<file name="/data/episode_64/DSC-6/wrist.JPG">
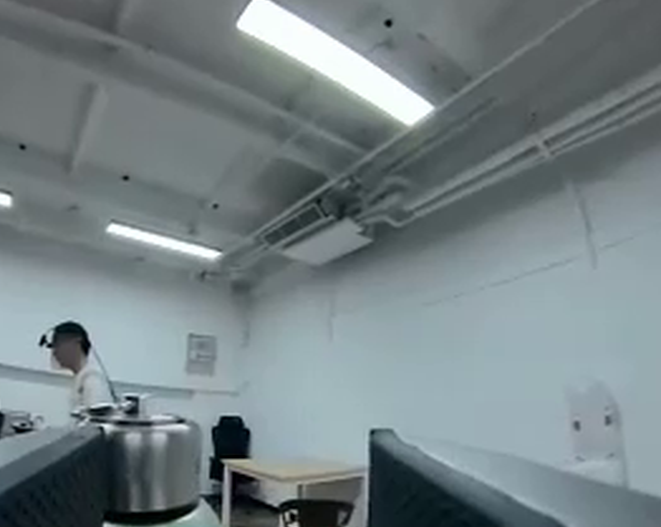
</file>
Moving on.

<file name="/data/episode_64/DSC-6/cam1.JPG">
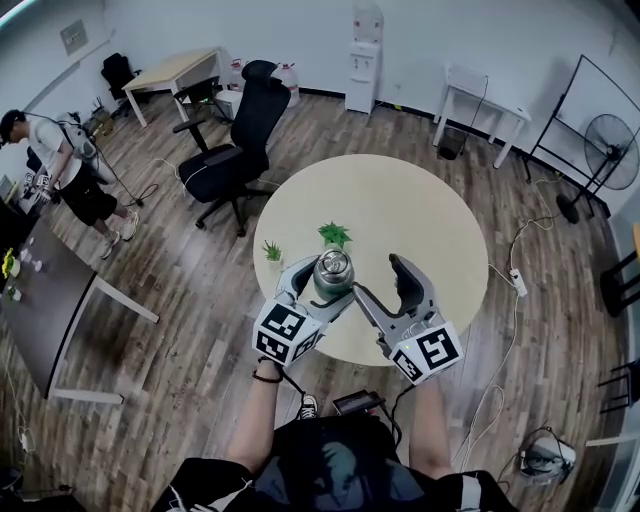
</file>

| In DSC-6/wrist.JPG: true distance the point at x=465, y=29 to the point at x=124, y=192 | 11.2 feet |
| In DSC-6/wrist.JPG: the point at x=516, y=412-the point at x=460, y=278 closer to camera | the point at x=516, y=412 |
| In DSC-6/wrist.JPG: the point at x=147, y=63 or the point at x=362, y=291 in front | the point at x=147, y=63 |
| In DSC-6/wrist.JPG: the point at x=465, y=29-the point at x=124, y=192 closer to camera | the point at x=465, y=29 |
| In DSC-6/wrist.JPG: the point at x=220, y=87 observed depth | 8.4 feet |
